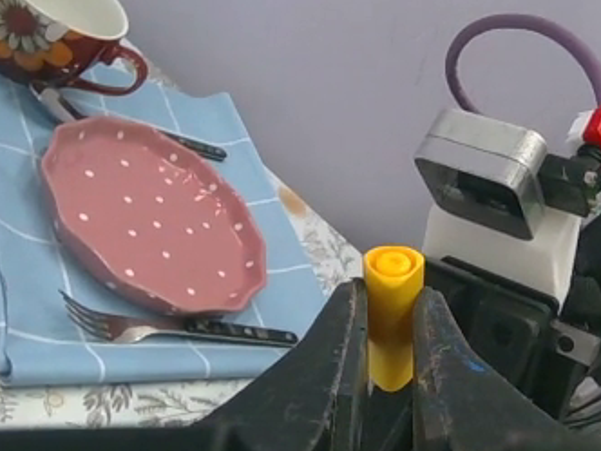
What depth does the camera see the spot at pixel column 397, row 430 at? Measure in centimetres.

About 24.4 cm

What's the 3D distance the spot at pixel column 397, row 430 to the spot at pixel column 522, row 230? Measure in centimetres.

About 8.2 cm

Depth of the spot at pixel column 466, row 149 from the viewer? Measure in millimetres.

About 233 mm

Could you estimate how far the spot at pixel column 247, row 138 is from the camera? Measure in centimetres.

About 76.0 cm

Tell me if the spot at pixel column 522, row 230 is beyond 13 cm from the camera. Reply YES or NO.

YES

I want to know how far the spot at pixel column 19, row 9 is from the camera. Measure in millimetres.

About 534 mm

